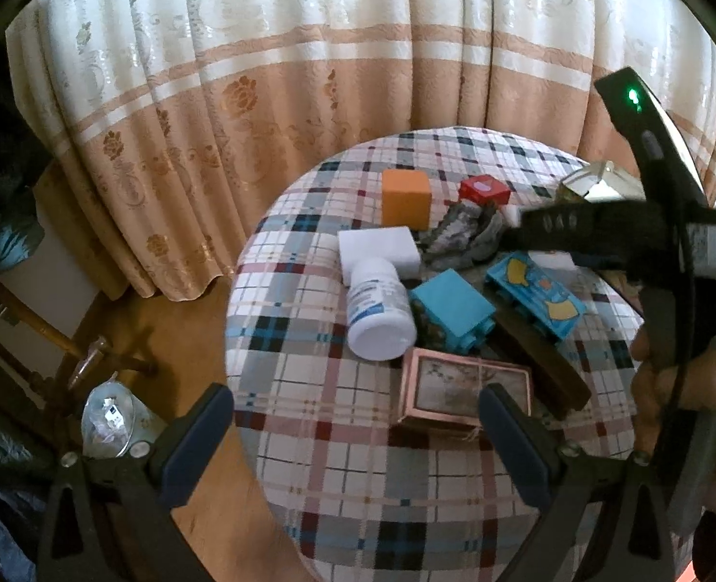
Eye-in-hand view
What distance is the pink framed box located at <460, 391> from the camera at? Reply in plain English. Answer: The distance between the lens and the pink framed box located at <460, 391> is 12.9 centimeters.
Which is farther from the spot the photo was taken from, the surface at <409, 241> or the round bench located at <324, 459>? Reply in plain English. Answer: When the surface at <409, 241> and the round bench located at <324, 459> are compared by camera distance, the farther is the surface at <409, 241>.
What is the depth value of the white bottle located at <377, 310>? Reply in plain English. Answer: The camera depth at the white bottle located at <377, 310> is 14.4 centimeters.
How distant is the round bench located at <324, 459> from the white bottle located at <377, 310>? Reply in plain English. Answer: The distance separating the white bottle located at <377, 310> and the round bench located at <324, 459> is roughly 7.7 centimeters.
depth of the surface at <296, 71>
Reply in plain English. Answer: Relative to the camera, the surface at <296, 71> sits at a depth of 41.2 centimeters.
What depth does the camera see the surface at <510, 110> at? Reply in plain English. Answer: The z-distance from the camera to the surface at <510, 110> is 39.0 centimeters.
Estimate how far the surface at <296, 71> lies from the pink framed box located at <460, 391> in the physical scene. Reply in plain English. Answer: Going straight from the pink framed box located at <460, 391> to the surface at <296, 71> covers 54.4 centimeters.
Who's farther from the camera here, the surface at <572, 362> or the surface at <370, 124>? Reply in plain English. Answer: In terms of distance to the camera, between the surface at <572, 362> and the surface at <370, 124> the larger belongs to the surface at <370, 124>.
